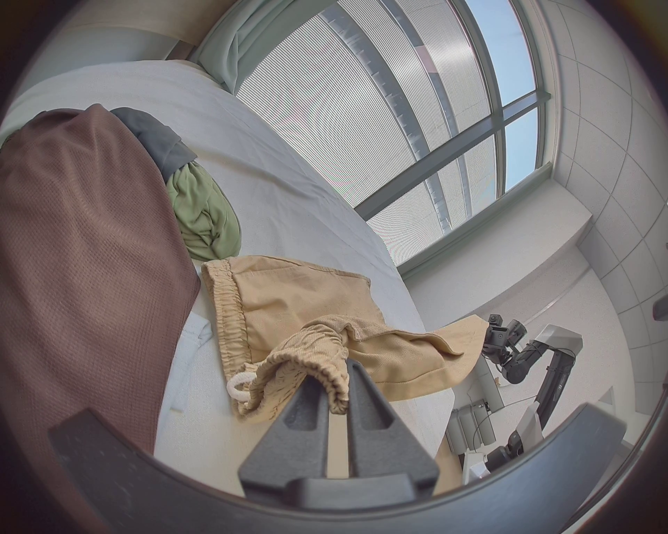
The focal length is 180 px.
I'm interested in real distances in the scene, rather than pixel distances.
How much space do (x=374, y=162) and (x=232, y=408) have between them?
149.7 cm

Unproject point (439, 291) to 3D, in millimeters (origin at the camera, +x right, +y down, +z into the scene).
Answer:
(1260, 280, 1953)

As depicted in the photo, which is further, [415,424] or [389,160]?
[389,160]

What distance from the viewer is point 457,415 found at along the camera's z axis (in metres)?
1.508

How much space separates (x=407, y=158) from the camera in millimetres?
1246

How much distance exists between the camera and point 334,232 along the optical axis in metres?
0.628

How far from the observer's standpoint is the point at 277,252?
0.303 metres

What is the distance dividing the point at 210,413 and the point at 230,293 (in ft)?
0.379

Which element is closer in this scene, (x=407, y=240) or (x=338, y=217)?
(x=338, y=217)

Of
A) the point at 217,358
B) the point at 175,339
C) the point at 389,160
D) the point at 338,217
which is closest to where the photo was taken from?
the point at 175,339

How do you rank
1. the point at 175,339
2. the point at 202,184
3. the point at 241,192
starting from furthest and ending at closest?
1. the point at 241,192
2. the point at 202,184
3. the point at 175,339

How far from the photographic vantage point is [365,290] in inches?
19.06

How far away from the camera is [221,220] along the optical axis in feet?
0.628

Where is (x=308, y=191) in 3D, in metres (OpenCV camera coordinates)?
(-0.094, -0.283, 0.637)

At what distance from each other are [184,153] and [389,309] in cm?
70.6

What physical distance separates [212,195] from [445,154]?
5.356 ft

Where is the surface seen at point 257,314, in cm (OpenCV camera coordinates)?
(-7.8, 4.8, 17.3)

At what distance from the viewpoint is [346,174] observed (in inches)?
49.78

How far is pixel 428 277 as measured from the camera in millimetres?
2084

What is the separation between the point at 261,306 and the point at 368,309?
0.312 meters

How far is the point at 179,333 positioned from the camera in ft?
0.385

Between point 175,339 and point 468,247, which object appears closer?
point 175,339

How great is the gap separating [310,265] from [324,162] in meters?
1.093
